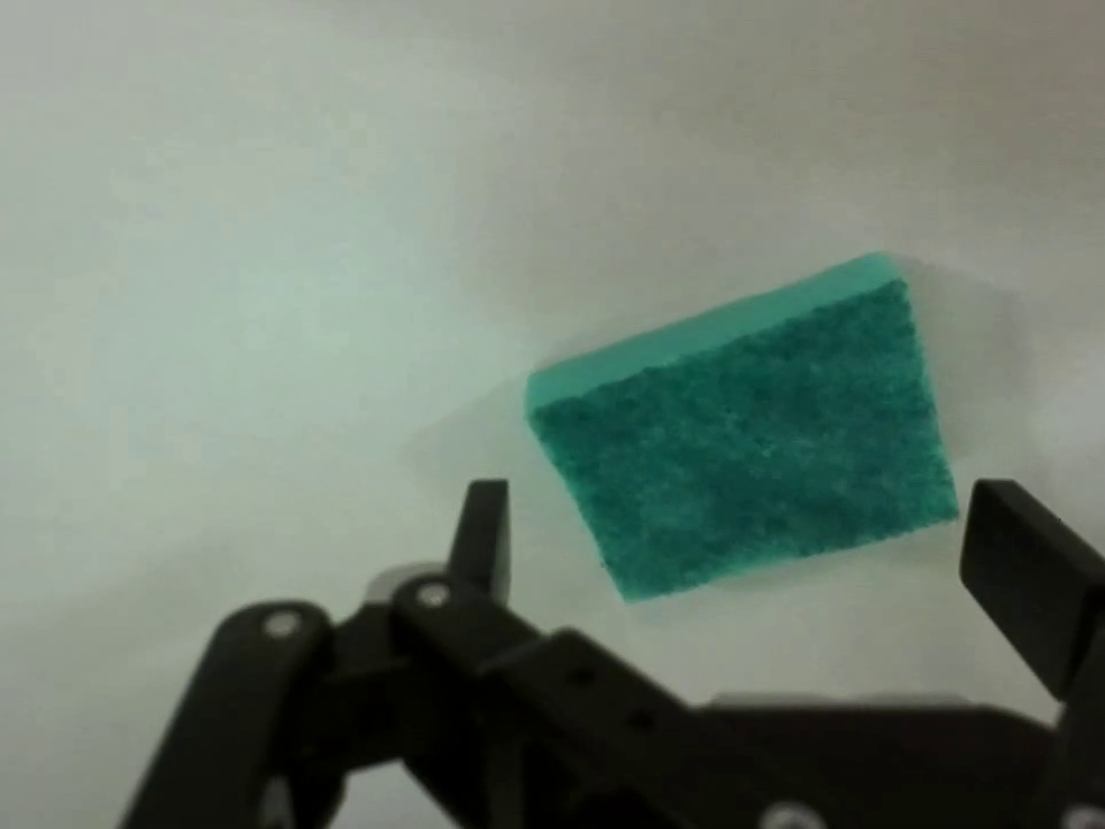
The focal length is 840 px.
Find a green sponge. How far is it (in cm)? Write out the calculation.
Position in the image: (754, 436)
Endpoints: (569, 491), (930, 381)
Size in the image = sqrt((930 - 569)^2 + (491 - 381)^2) = 377 px
Physical size ≈ 8.2 cm
Distance from the camera = focal length * physical size / size in the image = 840 * 8.2 / 377 = 18.3 cm
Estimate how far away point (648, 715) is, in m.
0.085
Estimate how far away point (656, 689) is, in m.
0.090
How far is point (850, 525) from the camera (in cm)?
19.7
